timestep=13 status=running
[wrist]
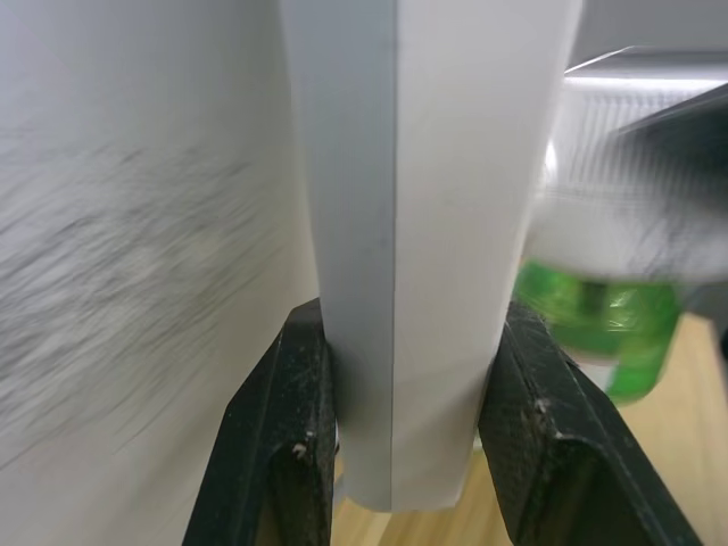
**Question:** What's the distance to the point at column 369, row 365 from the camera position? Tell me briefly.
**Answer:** Close to 7.1 cm.

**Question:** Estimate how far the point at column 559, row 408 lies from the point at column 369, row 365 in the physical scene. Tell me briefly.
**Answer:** roughly 2.8 cm

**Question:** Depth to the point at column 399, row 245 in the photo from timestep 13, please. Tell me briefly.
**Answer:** About 5.9 cm.

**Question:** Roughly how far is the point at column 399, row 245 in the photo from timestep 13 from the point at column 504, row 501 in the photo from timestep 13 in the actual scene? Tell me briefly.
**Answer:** Roughly 4.4 cm.

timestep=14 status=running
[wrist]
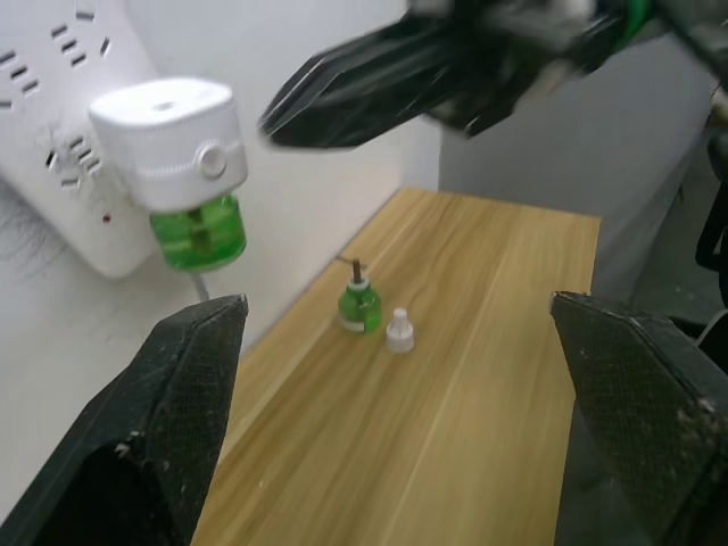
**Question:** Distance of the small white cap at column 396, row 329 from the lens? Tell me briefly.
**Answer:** Around 41.5 cm.

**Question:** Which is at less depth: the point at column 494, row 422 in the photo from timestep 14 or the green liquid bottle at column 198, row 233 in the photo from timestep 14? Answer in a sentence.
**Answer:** It looks like the green liquid bottle at column 198, row 233 in the photo from timestep 14 is nearer.

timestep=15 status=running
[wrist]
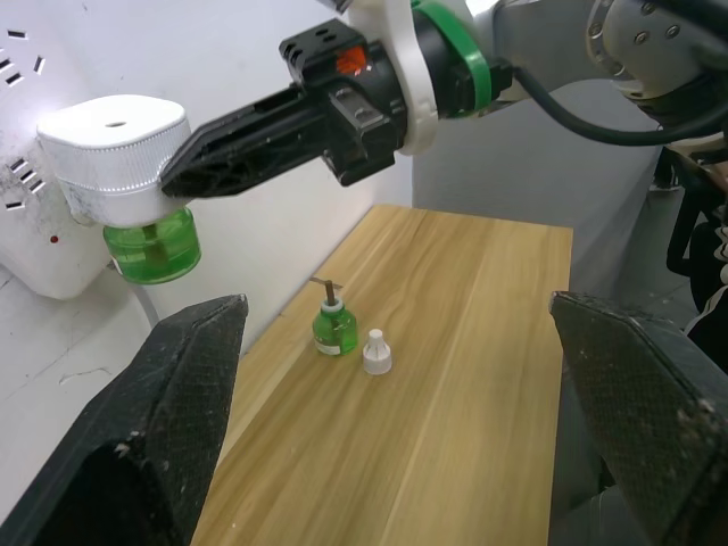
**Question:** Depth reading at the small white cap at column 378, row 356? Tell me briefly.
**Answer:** Roughly 40.5 cm.

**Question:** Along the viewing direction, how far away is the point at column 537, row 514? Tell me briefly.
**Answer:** Close to 29.5 cm.

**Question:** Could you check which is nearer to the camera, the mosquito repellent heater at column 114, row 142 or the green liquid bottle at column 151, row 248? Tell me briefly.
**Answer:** Should be the mosquito repellent heater.

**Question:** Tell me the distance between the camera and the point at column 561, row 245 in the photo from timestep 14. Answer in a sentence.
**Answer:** The camera is 55.4 cm from the point at column 561, row 245 in the photo from timestep 14.

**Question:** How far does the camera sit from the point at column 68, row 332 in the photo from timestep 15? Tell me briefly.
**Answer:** Around 26.9 cm.

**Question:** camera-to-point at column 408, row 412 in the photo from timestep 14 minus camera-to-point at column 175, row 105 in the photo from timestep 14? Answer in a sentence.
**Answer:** It's 17.6 cm deeper.

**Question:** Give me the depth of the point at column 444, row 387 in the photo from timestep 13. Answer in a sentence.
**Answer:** The camera is 7.2 cm from the point at column 444, row 387 in the photo from timestep 13.

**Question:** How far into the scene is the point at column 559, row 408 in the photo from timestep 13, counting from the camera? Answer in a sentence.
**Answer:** The depth is 6.0 cm.

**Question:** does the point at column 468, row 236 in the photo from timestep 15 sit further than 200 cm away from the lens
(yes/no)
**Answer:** no

